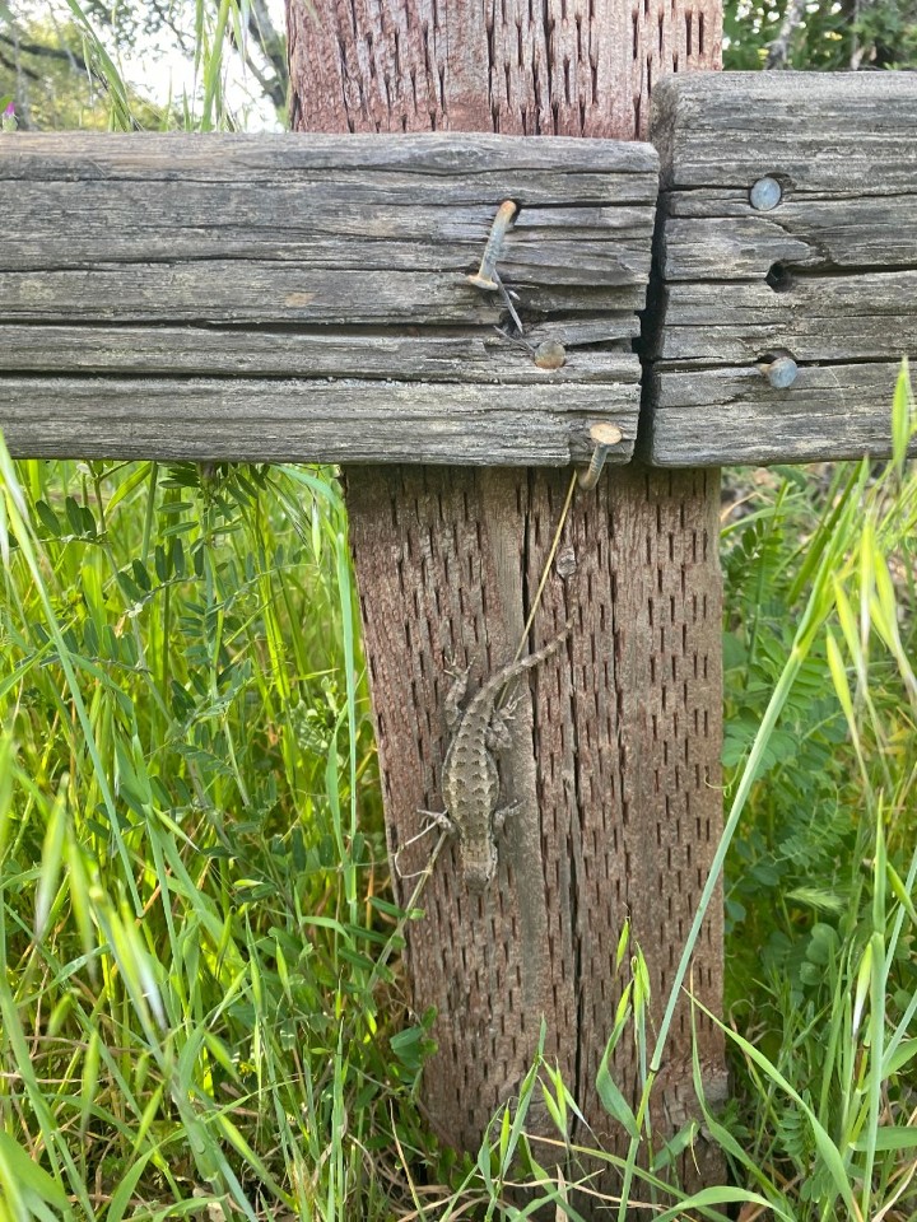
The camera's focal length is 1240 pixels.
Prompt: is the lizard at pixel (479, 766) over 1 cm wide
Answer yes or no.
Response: Yes

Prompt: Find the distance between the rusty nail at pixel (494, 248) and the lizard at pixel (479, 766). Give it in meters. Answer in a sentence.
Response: A string stretched from the rusty nail at pixel (494, 248) to the lizard at pixel (479, 766) would measure 0.195 m.

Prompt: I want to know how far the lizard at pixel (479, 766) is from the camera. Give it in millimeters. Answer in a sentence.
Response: From the lens, the lizard at pixel (479, 766) is about 484 mm away.

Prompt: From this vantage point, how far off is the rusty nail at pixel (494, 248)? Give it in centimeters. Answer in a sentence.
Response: From the viewpoint of this photo, the rusty nail at pixel (494, 248) is 41.2 cm away.

